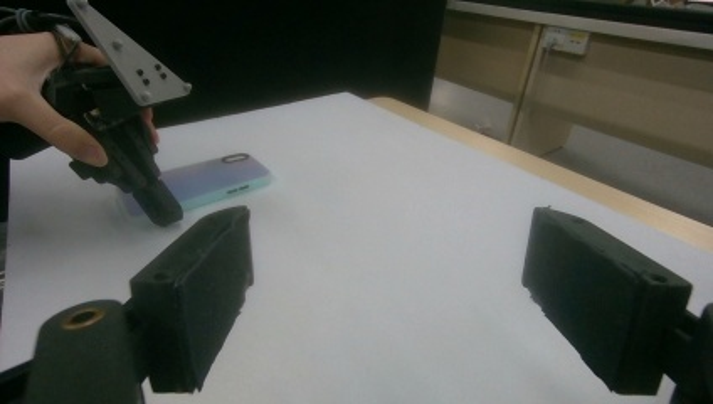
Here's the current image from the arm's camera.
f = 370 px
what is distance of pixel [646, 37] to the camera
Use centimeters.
Pixel [646, 37] sits about 125.4 centimeters away.
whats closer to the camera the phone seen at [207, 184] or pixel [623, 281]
Pixel [623, 281], I think.
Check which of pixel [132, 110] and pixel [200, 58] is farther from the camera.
The farther one is pixel [200, 58].
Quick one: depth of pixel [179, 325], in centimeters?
That's 6.4 centimeters.
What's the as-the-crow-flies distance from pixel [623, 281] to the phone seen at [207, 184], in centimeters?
The distance is about 39.2 centimeters.
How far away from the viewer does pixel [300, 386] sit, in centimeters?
The depth is 21.3 centimeters.
